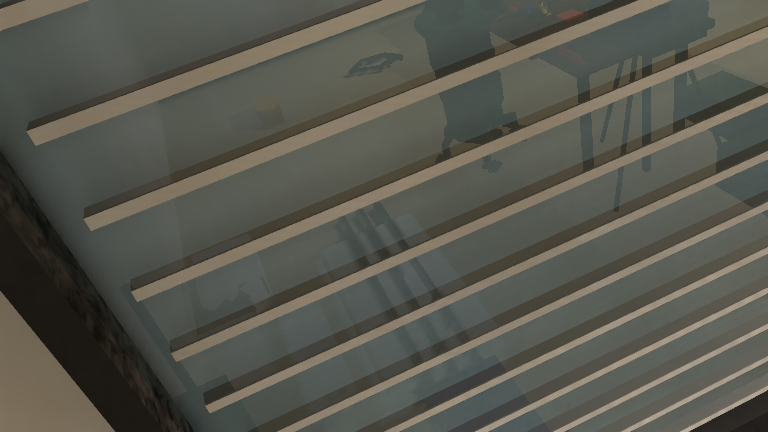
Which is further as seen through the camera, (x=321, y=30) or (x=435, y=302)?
(x=435, y=302)

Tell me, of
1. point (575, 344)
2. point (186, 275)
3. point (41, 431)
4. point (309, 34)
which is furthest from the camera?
point (575, 344)

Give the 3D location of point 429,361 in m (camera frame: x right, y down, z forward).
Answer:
(0.075, 0.241, 1.055)

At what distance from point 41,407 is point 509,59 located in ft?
2.698

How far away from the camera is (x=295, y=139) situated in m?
0.774

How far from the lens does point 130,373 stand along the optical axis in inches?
32.74

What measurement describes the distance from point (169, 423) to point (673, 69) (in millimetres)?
888

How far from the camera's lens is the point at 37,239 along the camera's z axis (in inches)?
28.01

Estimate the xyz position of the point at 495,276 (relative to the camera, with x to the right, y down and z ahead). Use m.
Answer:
(0.177, 0.096, 1.010)

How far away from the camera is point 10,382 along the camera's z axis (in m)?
0.885

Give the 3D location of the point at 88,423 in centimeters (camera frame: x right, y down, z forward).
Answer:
(-44.9, 31.5, 96.6)

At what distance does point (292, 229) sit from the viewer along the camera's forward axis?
0.836m

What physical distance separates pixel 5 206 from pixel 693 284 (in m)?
1.129

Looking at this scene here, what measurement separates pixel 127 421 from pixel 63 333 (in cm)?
16.9

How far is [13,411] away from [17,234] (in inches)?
15.23

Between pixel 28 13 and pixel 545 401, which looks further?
pixel 545 401

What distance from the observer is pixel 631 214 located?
1048 mm

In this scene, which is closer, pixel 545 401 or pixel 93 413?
pixel 93 413

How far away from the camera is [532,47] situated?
82.5cm

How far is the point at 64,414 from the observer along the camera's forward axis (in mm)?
943

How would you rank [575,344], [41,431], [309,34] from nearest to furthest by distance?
1. [309,34]
2. [41,431]
3. [575,344]

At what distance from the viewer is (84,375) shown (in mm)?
779

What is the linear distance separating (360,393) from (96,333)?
43.3 cm
